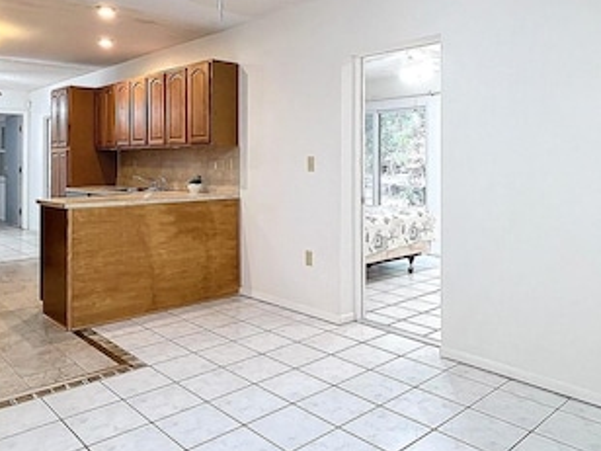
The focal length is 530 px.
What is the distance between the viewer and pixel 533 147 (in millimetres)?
2943

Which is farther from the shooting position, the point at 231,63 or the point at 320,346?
the point at 231,63

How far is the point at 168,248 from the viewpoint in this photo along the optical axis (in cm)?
441

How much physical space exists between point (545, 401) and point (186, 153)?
4.13 m

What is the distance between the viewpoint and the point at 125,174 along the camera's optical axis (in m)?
6.86

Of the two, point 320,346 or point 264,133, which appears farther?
point 264,133

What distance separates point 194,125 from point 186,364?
92.8 inches

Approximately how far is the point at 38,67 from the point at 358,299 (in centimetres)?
561

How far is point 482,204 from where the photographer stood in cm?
321

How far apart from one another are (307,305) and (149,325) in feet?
4.02

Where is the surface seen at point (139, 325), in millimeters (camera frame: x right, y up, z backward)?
(-1209, -714, -4099)

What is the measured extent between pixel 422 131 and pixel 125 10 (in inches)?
179

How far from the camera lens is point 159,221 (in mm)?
4331

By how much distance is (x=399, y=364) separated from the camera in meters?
3.39

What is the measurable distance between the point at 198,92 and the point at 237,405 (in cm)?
299

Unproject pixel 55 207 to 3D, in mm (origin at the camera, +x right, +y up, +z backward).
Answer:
(-1817, 150, -3937)

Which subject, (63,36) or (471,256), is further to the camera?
(63,36)

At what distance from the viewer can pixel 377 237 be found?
5.48m

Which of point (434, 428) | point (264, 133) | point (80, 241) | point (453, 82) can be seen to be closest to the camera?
point (434, 428)

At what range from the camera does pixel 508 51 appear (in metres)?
2.97

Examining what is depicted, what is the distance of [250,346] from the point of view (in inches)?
143

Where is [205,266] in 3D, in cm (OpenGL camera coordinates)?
(-83, -33, -469)

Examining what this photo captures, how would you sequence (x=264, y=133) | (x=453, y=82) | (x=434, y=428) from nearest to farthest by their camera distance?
(x=434, y=428) < (x=453, y=82) < (x=264, y=133)
